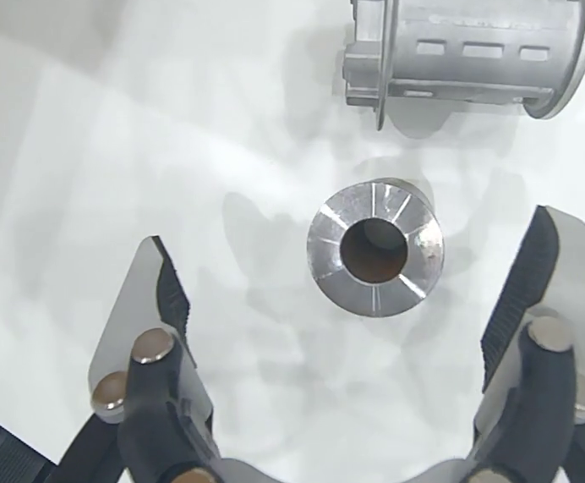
**Question:** Between the short metal sleeve at 376,259 and the flanged housing at 475,37, what's the distance in meters? Leave out the unit.
**Answer:** 0.07

**Question:** Going by depth from the camera, is the flanged housing at 475,37 the nearer one relative to the short metal sleeve at 376,259? Reply YES or NO.
**Answer:** YES

**Question:** Which is farther out, the spot at pixel 215,68 or the spot at pixel 360,87?
**Answer:** spot at pixel 215,68

**Question:** what is distance of the spot at pixel 495,273 to the camera
[meters] Leave out the unit.
**Answer:** 0.15

**Question:** In three-dimensional space, how far apart are the spot at pixel 215,68 and the spot at pixel 495,273 in meters? Leave out the unit.
**Answer:** 0.14

**Question:** Is distance camera to the spot at pixel 204,1 smaller than 0.24 m? Reply YES or NO.
**Answer:** YES

**Question:** What's the depth to the spot at pixel 132,271 in meters? Leave out the unit.
**Answer:** 0.11

**Question:** Distance of the spot at pixel 66,370 from the lens in meters? Leave out the unit.
**Answer:** 0.23

